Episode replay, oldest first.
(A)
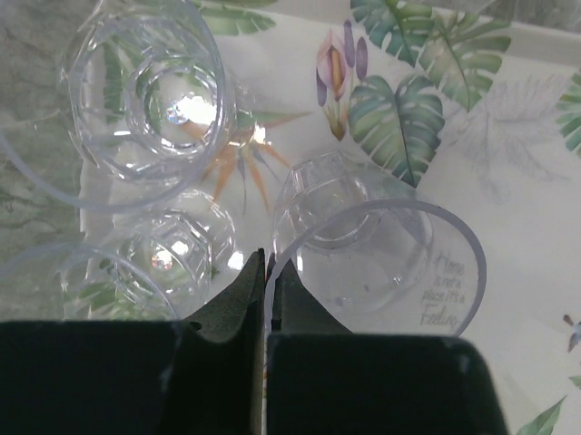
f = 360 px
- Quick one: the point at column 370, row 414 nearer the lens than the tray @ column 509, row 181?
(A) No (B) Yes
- (B)
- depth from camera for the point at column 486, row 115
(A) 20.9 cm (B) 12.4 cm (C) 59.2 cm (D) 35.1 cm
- (A)
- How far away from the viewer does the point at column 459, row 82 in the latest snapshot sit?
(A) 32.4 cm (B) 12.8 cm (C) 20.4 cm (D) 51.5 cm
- (C)
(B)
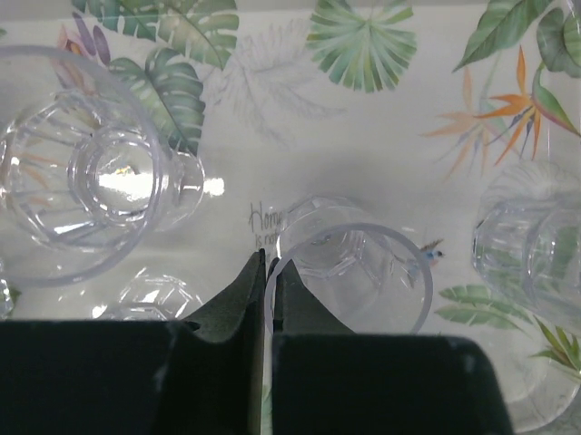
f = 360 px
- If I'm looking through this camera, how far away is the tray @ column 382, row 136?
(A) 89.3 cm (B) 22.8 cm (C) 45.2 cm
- (B)
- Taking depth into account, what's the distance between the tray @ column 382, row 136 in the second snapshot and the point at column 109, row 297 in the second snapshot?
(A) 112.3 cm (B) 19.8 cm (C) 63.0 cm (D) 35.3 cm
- (B)
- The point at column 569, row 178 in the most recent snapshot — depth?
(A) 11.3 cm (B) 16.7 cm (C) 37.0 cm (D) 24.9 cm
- (D)
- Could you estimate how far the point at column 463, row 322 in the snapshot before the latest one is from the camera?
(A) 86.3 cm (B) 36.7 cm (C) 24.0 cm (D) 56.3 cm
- (C)
